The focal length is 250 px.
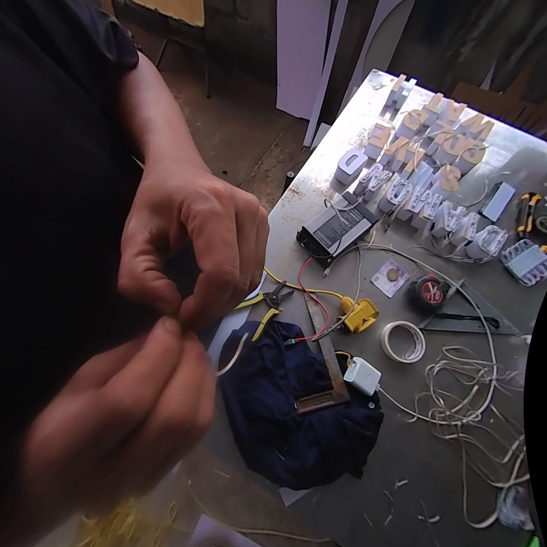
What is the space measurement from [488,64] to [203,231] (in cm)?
177.6

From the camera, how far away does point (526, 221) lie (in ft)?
2.22

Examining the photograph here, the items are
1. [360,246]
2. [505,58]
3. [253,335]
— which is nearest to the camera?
[253,335]

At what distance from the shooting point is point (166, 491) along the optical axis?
44.90 inches

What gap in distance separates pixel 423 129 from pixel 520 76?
900 millimetres

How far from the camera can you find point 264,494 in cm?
122.2

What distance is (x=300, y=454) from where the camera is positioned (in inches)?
19.01

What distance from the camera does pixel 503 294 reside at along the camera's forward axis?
0.64 meters

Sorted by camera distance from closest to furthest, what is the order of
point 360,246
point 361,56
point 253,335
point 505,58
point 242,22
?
1. point 253,335
2. point 360,246
3. point 505,58
4. point 361,56
5. point 242,22

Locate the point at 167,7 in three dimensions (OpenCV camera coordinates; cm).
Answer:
(-67.9, -171.4, 158.8)

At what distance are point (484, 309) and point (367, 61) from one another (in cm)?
161.1

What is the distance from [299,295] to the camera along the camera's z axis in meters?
0.60

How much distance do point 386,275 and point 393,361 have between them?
8.22 inches

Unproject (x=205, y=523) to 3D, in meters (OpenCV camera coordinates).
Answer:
(-0.295, 1.079, 1.064)

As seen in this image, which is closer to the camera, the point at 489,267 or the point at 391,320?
the point at 391,320

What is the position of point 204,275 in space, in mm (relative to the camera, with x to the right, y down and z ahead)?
(-34, 1, 122)

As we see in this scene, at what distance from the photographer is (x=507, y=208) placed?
2.295 ft

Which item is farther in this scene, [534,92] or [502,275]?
[534,92]

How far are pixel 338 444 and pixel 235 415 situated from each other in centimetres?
21.0

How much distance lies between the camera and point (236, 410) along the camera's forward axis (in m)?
0.49

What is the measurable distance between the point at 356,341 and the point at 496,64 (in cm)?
153.3

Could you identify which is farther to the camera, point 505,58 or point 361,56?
point 361,56

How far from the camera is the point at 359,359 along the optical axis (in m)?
0.52
